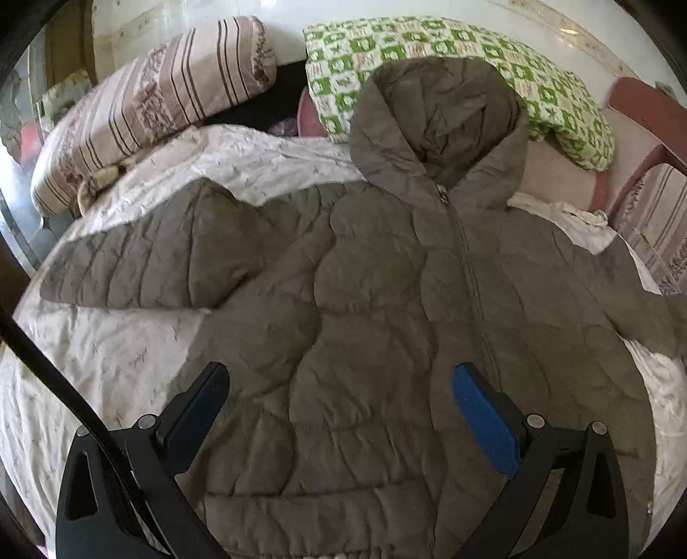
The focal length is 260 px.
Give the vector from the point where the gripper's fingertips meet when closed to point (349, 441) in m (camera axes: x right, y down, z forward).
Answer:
(0.005, 0.070, 0.031)

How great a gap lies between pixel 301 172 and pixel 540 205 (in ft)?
1.636

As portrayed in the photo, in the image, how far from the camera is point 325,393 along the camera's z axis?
7.16 inches

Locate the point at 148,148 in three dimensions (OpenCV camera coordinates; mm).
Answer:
(-437, -315, 417)

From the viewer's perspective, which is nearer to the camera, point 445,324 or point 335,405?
point 335,405

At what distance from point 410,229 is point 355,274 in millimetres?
105

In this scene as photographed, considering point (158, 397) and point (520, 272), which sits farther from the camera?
point (520, 272)

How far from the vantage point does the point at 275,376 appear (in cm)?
18.8

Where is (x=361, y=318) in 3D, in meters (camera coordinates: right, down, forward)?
(0.016, 0.025, 0.217)

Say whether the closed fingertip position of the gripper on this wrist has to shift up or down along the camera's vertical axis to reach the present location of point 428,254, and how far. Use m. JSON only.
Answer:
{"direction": "up", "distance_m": 0.071}

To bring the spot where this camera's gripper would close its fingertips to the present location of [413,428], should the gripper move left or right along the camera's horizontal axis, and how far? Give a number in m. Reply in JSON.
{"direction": "right", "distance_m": 0.052}

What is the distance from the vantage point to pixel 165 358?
8.33 inches

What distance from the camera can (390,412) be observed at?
175 millimetres

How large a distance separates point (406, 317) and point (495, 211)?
25.6 centimetres

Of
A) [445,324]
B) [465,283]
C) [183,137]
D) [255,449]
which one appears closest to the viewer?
[255,449]

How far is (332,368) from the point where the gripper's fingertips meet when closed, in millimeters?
69

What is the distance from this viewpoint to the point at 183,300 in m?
0.212

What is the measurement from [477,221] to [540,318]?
164 mm

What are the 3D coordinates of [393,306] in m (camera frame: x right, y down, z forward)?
(0.045, 0.016, 0.228)

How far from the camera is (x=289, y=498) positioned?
0.439ft

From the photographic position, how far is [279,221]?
0.307 metres

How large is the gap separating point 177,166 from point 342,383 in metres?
0.533

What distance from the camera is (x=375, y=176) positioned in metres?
0.365

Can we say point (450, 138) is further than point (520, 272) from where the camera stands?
Yes

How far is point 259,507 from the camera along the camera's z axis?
0.416 feet

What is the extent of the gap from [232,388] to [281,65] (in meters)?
0.640

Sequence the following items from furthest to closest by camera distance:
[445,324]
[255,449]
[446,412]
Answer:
1. [445,324]
2. [446,412]
3. [255,449]
